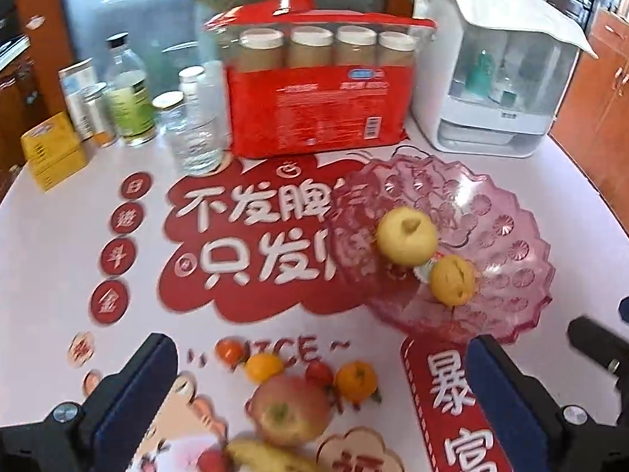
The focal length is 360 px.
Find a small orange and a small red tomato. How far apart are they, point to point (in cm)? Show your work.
Small orange: pixel (355, 381), depth: about 29.8 cm
Small red tomato: pixel (320, 373), depth: about 31.4 cm
Offset in the image plane: about 3.1 cm
Depth offset = 31.4 - 29.8 = 1.6 cm
Distance = sqrt(offset in the image plane^2 + depth offset^2) = sqrt(3.1^2 + 1.6^2) = 3.5 cm
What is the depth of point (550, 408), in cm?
6.7
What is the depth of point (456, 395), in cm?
32.1
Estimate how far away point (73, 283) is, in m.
0.374
